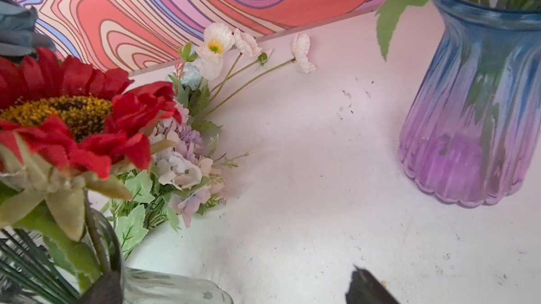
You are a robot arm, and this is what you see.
In the left-right direction, how far is the blue-to-purple vase near <471, 105> from the fingers in cm? Digits only. Count right as positive.
=> 17.9
By how much should the gripper move forward to bring its tips level with the blue-to-purple vase near <471, 105> in cm? Digits only.
=> 14.1
